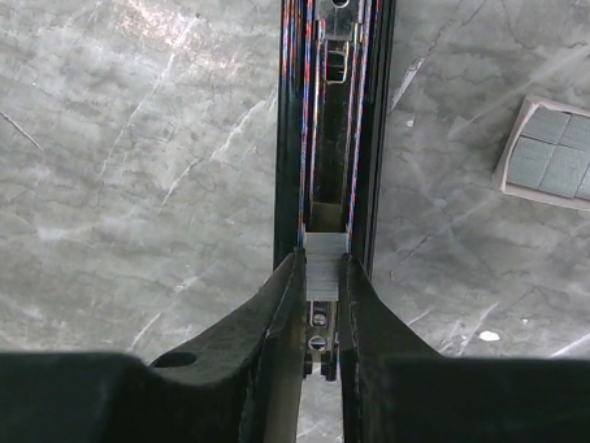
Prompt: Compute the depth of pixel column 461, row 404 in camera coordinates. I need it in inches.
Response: About 1.2 inches.

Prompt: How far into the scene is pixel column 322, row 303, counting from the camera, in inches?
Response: About 6.2 inches.

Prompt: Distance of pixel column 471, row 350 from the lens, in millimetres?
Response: About 206 millimetres.

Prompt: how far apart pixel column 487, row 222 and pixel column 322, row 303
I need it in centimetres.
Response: About 6.8 centimetres.

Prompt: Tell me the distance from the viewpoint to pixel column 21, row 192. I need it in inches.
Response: About 7.4 inches.

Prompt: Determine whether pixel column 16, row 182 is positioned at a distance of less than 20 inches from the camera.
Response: Yes.

